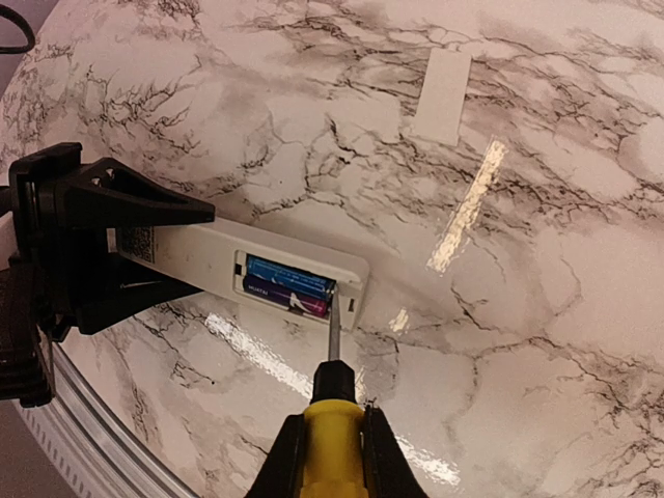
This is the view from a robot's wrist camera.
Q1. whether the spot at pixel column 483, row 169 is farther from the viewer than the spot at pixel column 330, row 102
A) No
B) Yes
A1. A

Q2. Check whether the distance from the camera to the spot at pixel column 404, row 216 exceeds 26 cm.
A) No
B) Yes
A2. A

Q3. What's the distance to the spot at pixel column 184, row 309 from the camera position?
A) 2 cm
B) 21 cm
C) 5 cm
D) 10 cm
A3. B

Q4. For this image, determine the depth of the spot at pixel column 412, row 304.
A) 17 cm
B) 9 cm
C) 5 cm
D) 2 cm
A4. A

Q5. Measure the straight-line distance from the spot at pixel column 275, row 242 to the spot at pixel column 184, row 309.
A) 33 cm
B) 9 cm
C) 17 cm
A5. B

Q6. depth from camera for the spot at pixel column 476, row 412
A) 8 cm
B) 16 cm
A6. B

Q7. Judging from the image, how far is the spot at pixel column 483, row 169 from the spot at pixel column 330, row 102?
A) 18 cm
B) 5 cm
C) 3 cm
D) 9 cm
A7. D

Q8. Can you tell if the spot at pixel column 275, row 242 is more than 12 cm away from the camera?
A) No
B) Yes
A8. B

